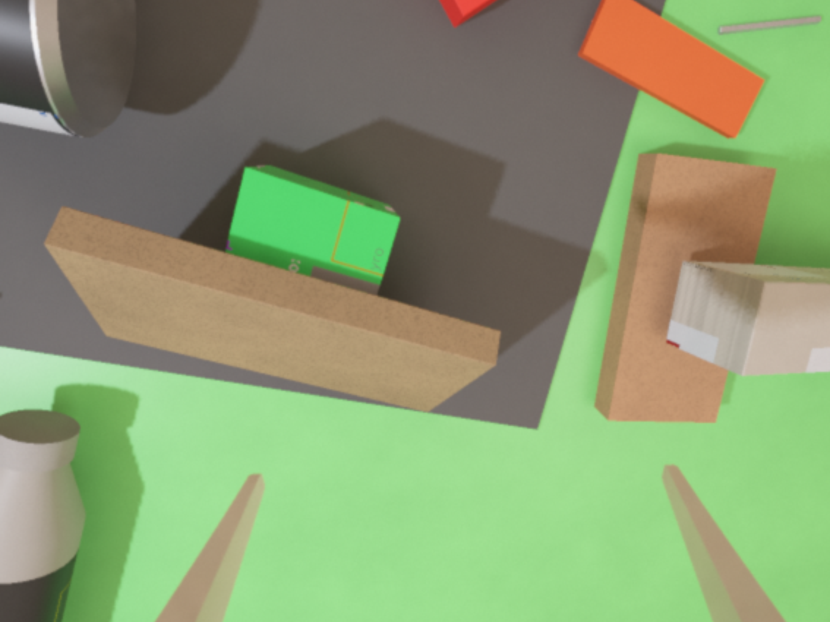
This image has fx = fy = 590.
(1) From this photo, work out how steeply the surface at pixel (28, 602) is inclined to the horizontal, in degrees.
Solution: 41 degrees
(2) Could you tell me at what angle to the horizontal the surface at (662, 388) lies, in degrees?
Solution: 0 degrees
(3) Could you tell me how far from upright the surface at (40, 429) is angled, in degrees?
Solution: 0 degrees
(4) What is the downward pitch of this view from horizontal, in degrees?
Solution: 75 degrees
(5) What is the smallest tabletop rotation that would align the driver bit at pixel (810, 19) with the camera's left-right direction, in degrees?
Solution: 9 degrees
